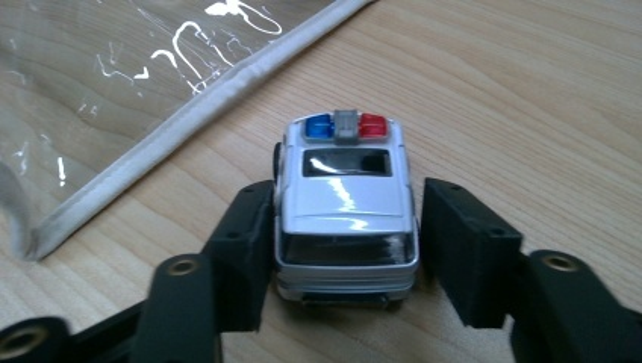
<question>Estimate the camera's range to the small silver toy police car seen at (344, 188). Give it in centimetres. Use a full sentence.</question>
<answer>The camera depth at the small silver toy police car seen at (344, 188) is 7.9cm.</answer>
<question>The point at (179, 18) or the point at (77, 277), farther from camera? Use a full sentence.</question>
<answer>In terms of distance to the camera, between the point at (179, 18) and the point at (77, 277) the larger belongs to the point at (179, 18).</answer>
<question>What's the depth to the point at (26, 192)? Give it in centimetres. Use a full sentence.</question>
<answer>The range from the camera to the point at (26, 192) is 12.2cm.</answer>
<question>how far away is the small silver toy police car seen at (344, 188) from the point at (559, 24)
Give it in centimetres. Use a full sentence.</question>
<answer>The straight-line distance between the point at (559, 24) and the small silver toy police car seen at (344, 188) is 16.7cm.</answer>
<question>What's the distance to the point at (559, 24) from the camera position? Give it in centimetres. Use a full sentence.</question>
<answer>In this image, the depth of the point at (559, 24) is roughly 16.7cm.</answer>
